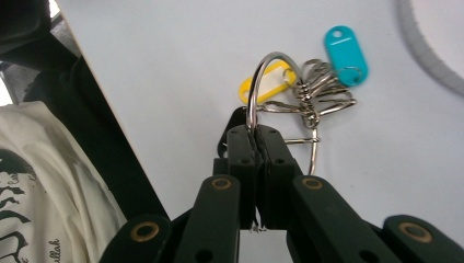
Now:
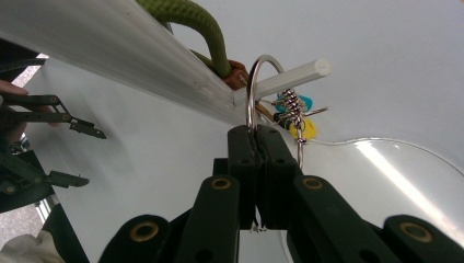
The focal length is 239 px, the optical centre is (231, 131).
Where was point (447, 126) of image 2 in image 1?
out of view
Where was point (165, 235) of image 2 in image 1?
on the gripper
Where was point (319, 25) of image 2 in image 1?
out of view
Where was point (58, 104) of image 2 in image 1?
out of view
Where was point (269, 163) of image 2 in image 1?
on the gripper
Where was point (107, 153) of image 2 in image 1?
out of view
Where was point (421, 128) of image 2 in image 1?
out of view
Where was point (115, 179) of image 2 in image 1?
out of view
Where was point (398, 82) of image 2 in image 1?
out of view
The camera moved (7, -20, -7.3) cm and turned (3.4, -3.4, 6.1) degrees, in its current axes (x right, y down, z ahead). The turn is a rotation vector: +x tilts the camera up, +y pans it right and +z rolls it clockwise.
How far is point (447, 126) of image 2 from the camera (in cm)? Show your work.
In image 1: out of view, so can't triangulate
Depth ≈ 21.0 cm
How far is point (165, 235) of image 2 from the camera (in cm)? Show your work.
In image 1: it moves with the camera, so can't triangulate
Depth ≈ 5.3 cm
